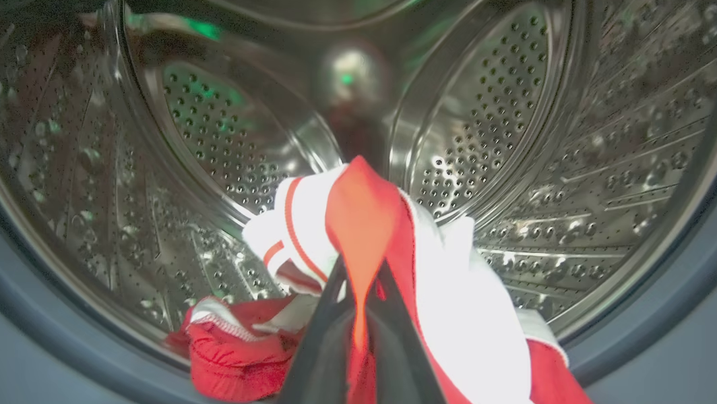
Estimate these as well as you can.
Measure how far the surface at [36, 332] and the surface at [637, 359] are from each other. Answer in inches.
About 10.4 inches, straight-line.
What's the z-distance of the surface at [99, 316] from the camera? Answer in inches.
6.6 inches from the camera.
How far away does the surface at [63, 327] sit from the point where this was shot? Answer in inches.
Looks like 5.9 inches.
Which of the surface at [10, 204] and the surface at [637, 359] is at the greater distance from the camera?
The surface at [10, 204] is further away.
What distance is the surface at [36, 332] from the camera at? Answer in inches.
Depth: 5.5 inches.
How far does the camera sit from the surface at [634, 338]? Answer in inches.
Around 5.2 inches.
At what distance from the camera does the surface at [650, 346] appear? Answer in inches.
About 4.9 inches.
